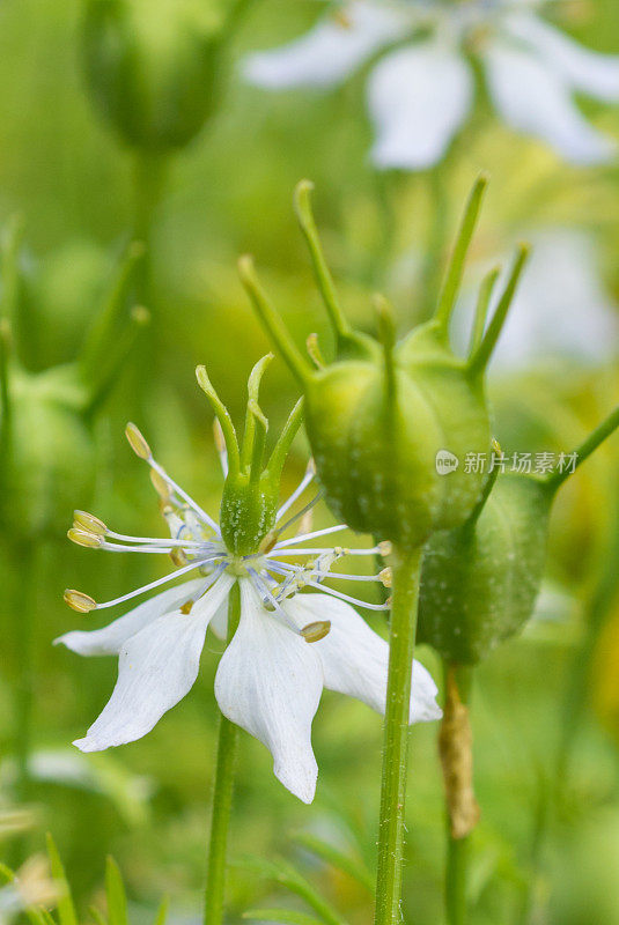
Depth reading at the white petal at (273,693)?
5.3 in

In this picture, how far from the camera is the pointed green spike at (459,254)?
4.9 in

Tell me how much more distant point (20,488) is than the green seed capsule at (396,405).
2.0 in

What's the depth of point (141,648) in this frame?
5.5 in

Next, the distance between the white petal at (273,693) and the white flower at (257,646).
0.2 in

